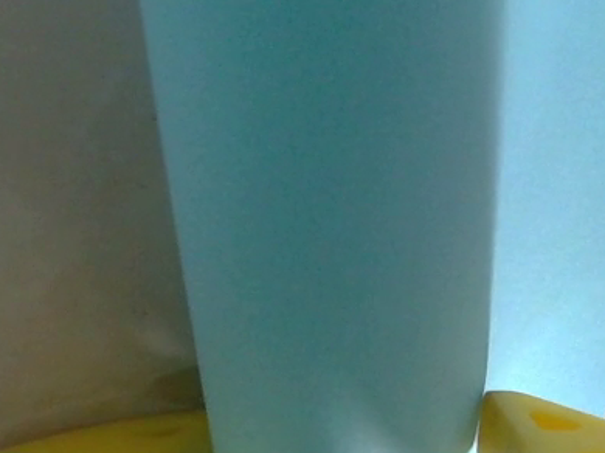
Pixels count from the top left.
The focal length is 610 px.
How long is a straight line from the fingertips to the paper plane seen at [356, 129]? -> about 5.3 cm
